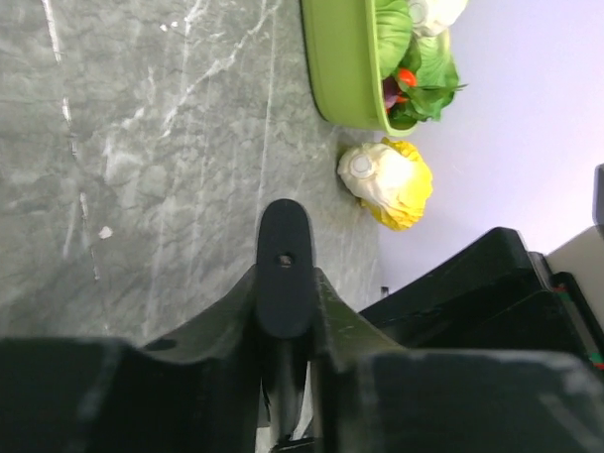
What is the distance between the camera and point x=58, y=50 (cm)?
16.3 cm, roughly.
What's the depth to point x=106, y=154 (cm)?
Its depth is about 18.5 cm.
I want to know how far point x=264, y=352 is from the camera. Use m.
It's 0.093 m away.
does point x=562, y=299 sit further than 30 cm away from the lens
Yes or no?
no
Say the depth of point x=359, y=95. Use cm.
Around 38.7 cm.
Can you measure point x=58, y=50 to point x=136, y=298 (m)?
Roughly 0.119 m in a straight line.
